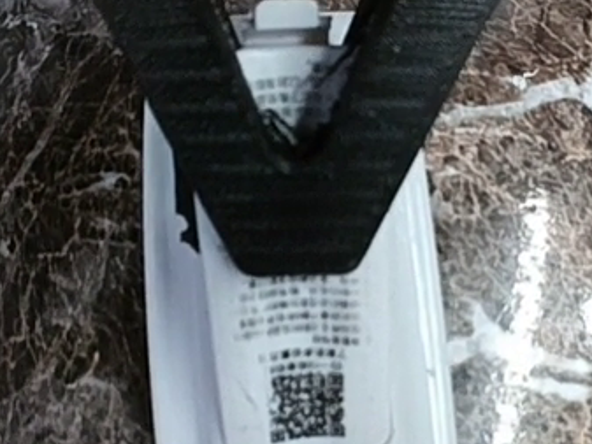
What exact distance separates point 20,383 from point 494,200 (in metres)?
0.100

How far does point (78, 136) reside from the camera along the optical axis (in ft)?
0.386

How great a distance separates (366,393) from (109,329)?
0.052 metres

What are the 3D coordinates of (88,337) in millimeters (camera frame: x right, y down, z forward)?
(-39, 21, 106)

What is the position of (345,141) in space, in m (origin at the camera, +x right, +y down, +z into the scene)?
(0.005, -0.008, 0.061)

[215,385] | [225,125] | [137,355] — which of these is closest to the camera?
[225,125]

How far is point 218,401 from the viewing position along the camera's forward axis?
8.2cm

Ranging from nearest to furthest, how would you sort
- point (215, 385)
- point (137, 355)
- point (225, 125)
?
point (225, 125) < point (215, 385) < point (137, 355)

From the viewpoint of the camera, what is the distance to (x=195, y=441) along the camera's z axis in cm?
8.7

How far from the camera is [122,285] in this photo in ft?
0.359

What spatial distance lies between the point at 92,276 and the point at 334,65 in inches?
2.60

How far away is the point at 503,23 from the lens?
0.433 ft

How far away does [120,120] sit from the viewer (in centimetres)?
11.9

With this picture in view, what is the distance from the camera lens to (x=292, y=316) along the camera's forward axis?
0.078 metres

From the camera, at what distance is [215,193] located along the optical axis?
64mm

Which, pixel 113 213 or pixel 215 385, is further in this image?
pixel 113 213

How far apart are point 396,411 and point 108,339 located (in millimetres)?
55

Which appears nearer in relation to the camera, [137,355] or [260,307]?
[260,307]

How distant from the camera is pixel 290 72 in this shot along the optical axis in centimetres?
6.8

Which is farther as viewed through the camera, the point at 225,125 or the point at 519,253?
the point at 519,253

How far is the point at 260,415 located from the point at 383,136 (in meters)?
0.042

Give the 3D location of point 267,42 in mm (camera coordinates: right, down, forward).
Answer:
(-4, -21, 70)
